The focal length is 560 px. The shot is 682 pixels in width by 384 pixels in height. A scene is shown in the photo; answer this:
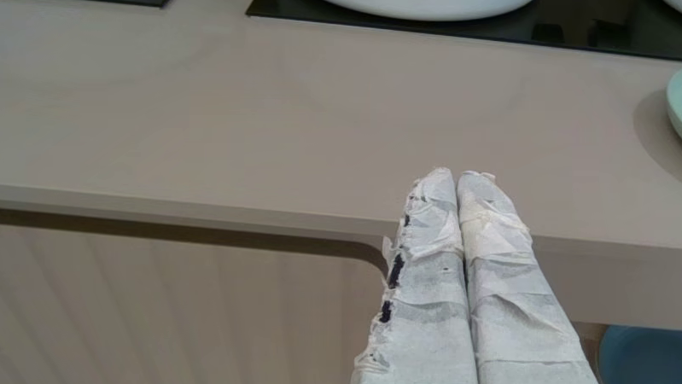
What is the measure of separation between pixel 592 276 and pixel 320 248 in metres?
0.188

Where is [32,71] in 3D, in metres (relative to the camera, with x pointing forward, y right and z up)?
(0.487, -0.247, 0.096)

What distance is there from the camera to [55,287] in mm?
432

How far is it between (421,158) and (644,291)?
186 millimetres

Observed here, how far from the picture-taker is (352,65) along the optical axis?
50.2 cm

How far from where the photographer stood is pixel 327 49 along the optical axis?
20.54 inches

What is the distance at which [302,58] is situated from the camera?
1.672 feet

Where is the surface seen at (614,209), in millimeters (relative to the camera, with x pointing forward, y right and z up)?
(367, 190, -12)

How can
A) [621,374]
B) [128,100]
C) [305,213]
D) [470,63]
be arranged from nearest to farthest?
[305,213] → [128,100] → [470,63] → [621,374]

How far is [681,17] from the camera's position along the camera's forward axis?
60.1 centimetres

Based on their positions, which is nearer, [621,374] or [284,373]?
[284,373]

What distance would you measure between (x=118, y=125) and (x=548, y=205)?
0.314 m

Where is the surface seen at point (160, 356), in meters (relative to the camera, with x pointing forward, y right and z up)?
(0.475, -0.148, -0.136)

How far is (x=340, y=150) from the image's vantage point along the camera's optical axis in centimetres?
41.1

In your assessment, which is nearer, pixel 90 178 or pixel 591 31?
pixel 90 178

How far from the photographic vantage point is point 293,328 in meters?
0.430

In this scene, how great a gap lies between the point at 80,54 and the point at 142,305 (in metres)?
0.226

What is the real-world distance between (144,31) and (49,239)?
0.746 ft

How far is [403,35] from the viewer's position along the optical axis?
54.7cm

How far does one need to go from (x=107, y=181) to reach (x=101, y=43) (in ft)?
0.623

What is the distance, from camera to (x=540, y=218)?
0.359 m

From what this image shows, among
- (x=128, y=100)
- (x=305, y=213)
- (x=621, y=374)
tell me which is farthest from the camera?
(x=621, y=374)

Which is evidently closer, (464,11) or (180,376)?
(180,376)
